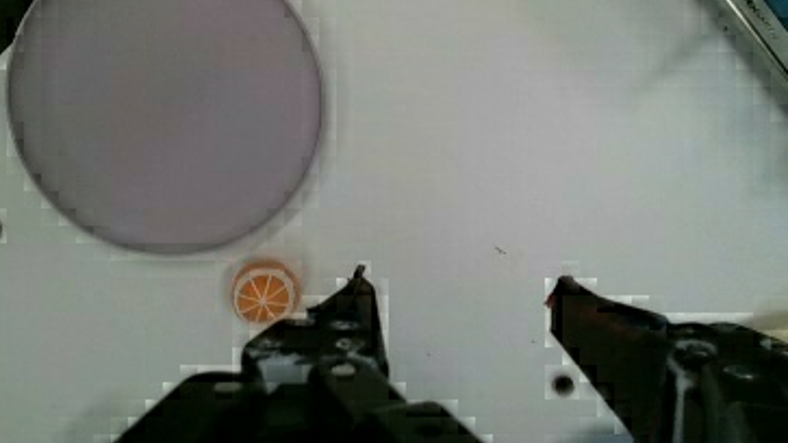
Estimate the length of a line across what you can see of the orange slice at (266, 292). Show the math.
Actual size ≈ 5.3 cm
Endpoints: (231, 292), (300, 292)
Size in pixels = 300 - 231 = 69 px
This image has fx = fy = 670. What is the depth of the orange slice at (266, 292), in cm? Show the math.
Distance = focal length * actual size / size in pixels = 670 * 5.3 / 69 = 51.5 cm
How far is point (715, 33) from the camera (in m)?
0.529
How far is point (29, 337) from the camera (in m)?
0.510
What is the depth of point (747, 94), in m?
0.529
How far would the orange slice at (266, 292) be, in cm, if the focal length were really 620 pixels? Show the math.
Distance = focal length * actual size / size in pixels = 620 * 5.3 / 69 = 47.6 cm
